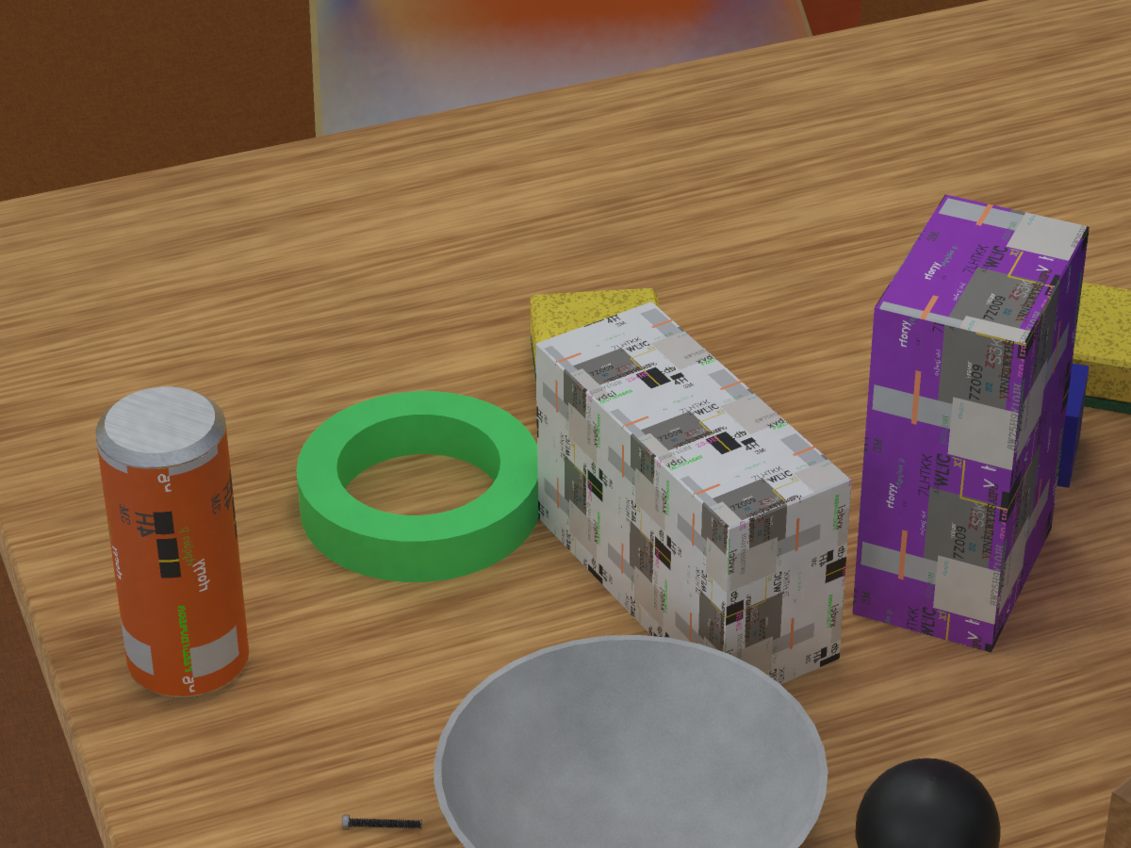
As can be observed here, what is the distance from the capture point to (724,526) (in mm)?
1144

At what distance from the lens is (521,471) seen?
4.254 ft

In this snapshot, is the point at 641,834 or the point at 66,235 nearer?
the point at 641,834

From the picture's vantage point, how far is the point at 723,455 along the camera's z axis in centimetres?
117.9

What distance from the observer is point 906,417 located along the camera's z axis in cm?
117.6

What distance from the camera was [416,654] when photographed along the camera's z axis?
4.045ft

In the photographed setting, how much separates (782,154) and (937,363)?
427mm

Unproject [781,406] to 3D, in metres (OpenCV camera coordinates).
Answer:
(0.106, -0.009, 1.375)

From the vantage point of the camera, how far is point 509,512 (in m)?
1.273

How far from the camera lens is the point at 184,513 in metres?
1.147

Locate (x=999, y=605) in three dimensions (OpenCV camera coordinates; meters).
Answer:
(0.189, 0.079, 1.220)

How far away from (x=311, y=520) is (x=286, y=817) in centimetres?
17.6

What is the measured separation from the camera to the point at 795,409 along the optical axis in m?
1.373

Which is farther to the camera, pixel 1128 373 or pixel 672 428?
pixel 1128 373

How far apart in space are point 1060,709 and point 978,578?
6.6cm

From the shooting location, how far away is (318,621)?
4.104ft

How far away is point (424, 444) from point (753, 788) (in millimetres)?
281

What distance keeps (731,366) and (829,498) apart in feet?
0.804

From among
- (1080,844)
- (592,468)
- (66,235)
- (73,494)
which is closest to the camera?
(1080,844)

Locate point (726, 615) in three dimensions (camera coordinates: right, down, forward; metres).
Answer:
(0.067, 0.080, 1.170)

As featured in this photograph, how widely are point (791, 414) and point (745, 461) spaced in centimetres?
19.8

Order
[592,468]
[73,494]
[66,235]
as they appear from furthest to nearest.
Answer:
1. [66,235]
2. [73,494]
3. [592,468]
